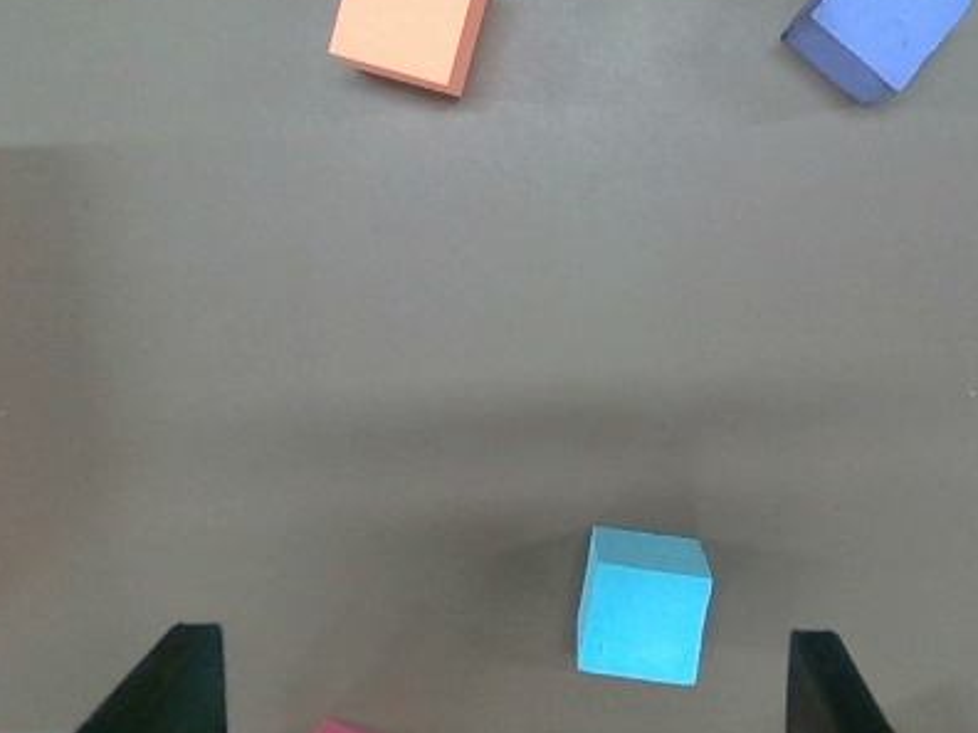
**Is the orange cube at pixel (411, 6)'s pixel column index in the image higher than the top block at pixel (890, 6)'s?
[A] yes
[B] no**
[B]

**An arrow in the image starts at the top block at pixel (890, 6) and ends at the orange cube at pixel (411, 6). Ignoring vertical movement, which way does it point, right or left?
[A] left
[B] right**
[A]

